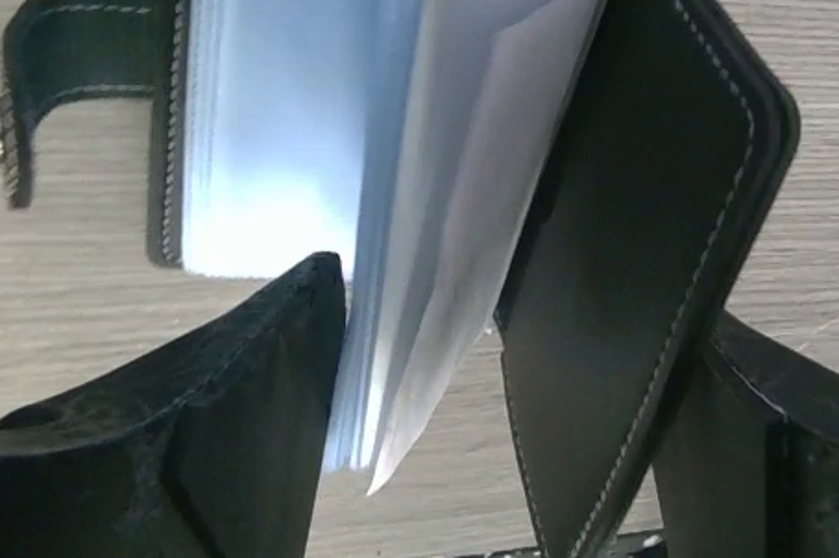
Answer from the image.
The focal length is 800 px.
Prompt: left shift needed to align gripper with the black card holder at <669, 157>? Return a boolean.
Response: false

